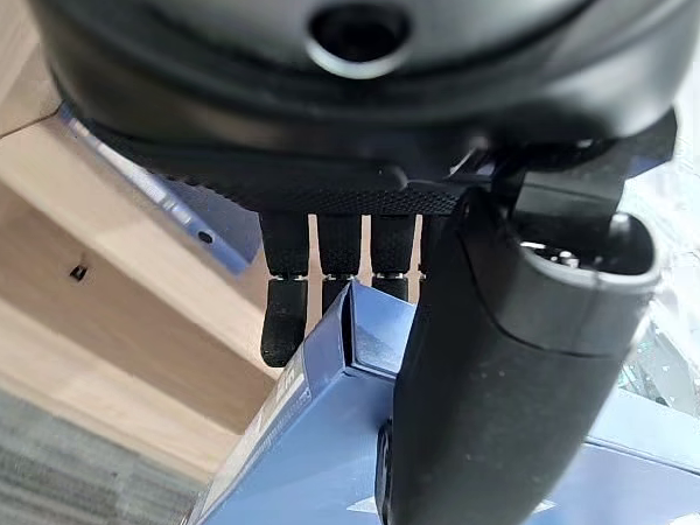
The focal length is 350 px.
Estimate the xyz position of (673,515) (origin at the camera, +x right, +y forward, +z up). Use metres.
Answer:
(0.149, 0.145, -0.116)

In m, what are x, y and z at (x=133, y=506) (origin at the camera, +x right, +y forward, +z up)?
(-0.355, 0.584, -0.402)

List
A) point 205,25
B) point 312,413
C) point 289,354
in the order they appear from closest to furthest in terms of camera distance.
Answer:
1. point 205,25
2. point 312,413
3. point 289,354

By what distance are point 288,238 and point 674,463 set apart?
17.0cm

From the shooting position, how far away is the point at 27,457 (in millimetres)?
517

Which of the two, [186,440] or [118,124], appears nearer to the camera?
[118,124]

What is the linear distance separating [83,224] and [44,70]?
5.18 inches

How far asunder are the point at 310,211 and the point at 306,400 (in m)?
0.054

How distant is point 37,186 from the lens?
13.04 inches

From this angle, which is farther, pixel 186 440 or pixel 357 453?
pixel 186 440

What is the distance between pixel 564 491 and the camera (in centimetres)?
12.8

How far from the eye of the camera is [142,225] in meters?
0.393

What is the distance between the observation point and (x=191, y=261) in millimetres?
420

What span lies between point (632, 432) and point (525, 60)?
0.472 ft

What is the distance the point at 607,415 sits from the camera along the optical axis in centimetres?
12.0

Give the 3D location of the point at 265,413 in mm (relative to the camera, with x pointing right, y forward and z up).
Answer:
(-32, 135, -58)

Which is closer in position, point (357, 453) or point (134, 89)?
point (134, 89)

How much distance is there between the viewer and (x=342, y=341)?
0.305 ft

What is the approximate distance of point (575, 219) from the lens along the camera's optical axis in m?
0.049

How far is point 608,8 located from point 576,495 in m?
0.166

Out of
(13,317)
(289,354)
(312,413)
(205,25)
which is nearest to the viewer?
(205,25)

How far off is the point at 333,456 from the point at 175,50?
0.108 m

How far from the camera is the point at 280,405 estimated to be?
11.7 cm
